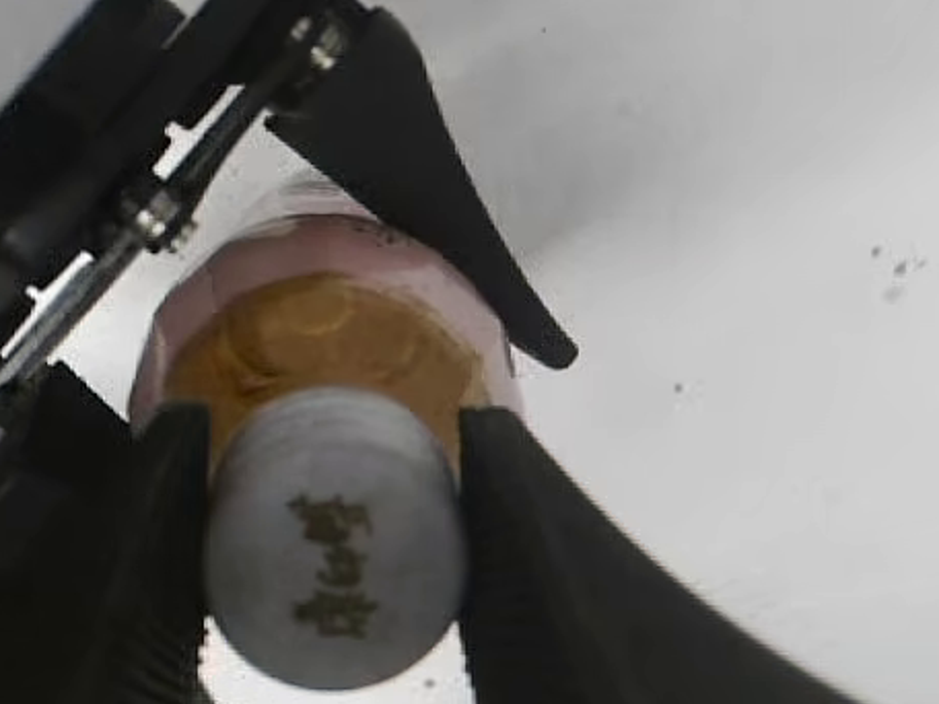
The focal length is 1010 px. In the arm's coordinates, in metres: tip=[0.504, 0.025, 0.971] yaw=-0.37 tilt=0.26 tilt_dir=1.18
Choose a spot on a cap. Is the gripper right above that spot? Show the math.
Cap: at (334, 540)
Going straight down, the gripper lands at: (339, 486)
Offset right in the image ~ -0.001 m
Offset up in the image ~ 0.002 m
Image right, in the arm's axes = (cos(yaw), sin(yaw)) = (cos(-0.37), sin(-0.37)) = (0.932, -0.362)
Image up, in the arm's axes = (-sin(yaw), cos(yaw)) = (0.362, 0.932)
Move = offset right * image right + offset up * image up = -0.001 * (0.932, -0.362) + 0.002 * (0.362, 0.932) = (0.000, 0.002) m
Goal = tip + move = (0.504, 0.025) + (0.000, 0.002) = (0.504, 0.027) m
Length of the move = sqrt(0.000**2 + 0.002**2) = 0.002 m
Lined up (within 0.02 m)? 0.002 < 0.02, so yes
